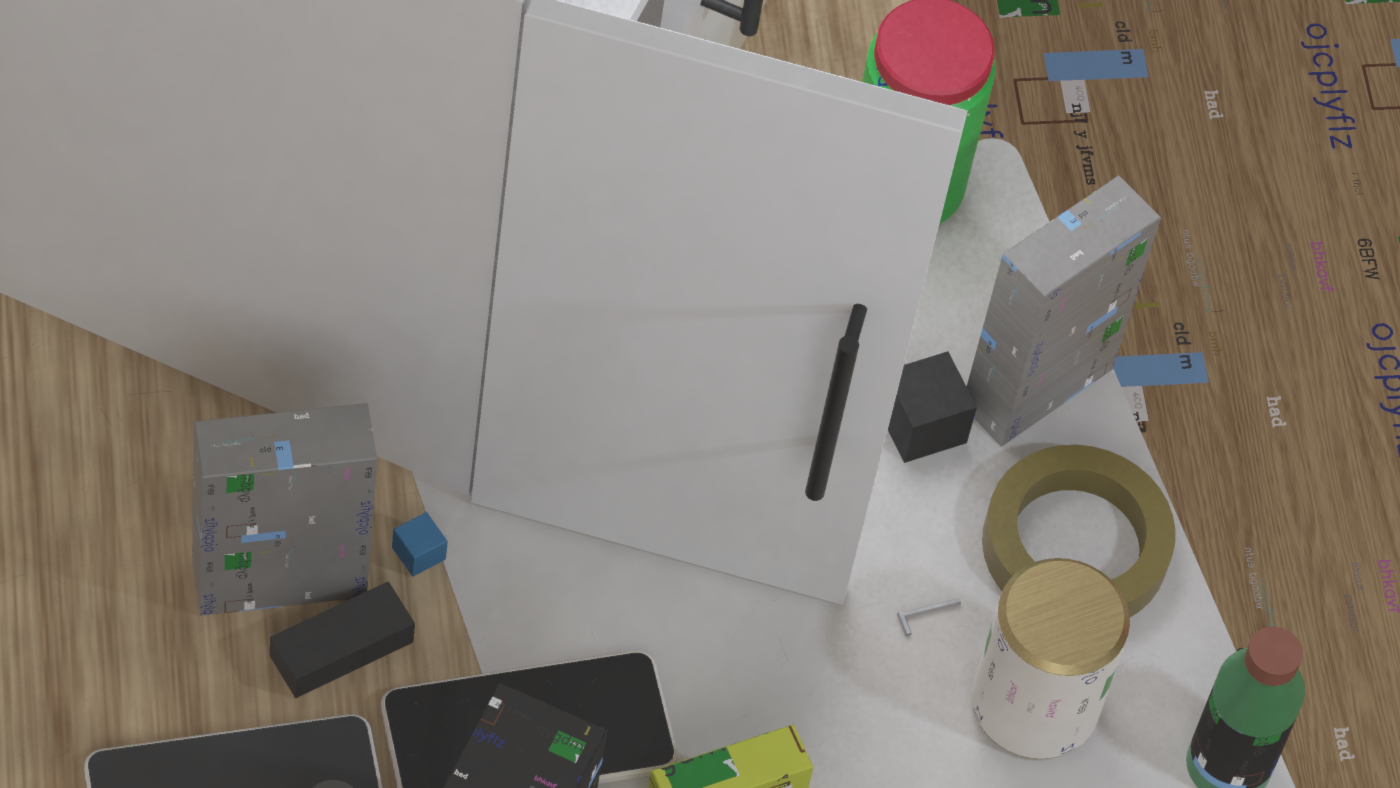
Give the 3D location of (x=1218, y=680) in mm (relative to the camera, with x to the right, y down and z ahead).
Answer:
(287, 159, 2681)

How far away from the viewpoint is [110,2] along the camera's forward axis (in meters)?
2.549

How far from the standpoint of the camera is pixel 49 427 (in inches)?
110.46

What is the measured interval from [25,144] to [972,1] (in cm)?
163.0

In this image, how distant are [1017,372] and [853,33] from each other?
1.030 feet

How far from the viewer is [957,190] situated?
2.911 m

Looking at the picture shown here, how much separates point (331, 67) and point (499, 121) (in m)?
0.097

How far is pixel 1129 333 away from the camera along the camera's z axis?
13.240 feet

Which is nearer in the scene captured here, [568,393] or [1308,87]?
[568,393]

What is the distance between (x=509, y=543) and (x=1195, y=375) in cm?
133.7

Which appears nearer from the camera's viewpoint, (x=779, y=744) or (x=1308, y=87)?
(x=779, y=744)

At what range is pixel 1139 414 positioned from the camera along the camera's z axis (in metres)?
3.995

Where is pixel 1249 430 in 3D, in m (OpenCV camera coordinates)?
(0.454, 0.030, 3.997)

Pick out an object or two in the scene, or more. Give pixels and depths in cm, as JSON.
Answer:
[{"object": "hex key", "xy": [923, 611], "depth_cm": 279.3}, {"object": "block", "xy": [342, 639], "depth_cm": 272.6}]

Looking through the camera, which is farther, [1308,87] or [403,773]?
[1308,87]

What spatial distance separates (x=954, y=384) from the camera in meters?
2.831

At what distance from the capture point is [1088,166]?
412.0 centimetres

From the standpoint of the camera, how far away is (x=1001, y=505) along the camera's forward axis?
2.811 metres
